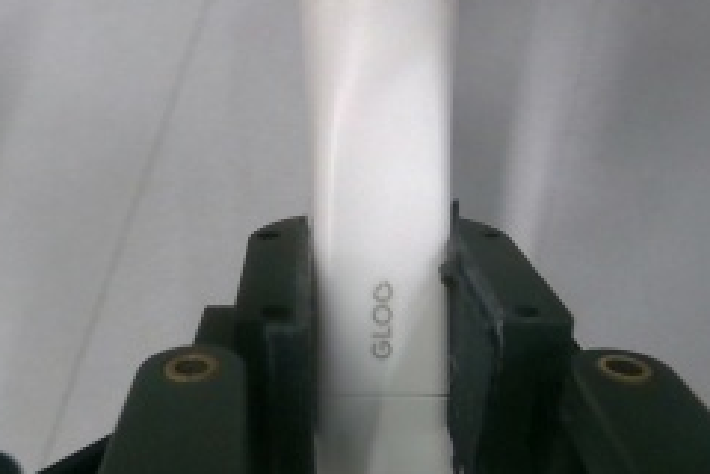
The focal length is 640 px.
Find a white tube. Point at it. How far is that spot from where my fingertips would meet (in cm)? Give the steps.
Where the fingertips would meet: pixel (356, 306), depth ≈ 10.8 cm
White tube: pixel (377, 22), depth ≈ 8.5 cm
Forward = object depth − fingertip depth = 8.5 − 10.8 = -2.3 cm
Right of the fingertips ≈ 0.2 cm
Down from the fingertips ≈ -3.7 cm
Distance = √(forward² + right² + down²) = √((-2.3)² + 0.2² + (-3.7)²) = 4.4 cm
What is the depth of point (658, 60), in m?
0.140
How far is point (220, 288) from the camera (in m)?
0.142
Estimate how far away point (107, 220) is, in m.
0.150
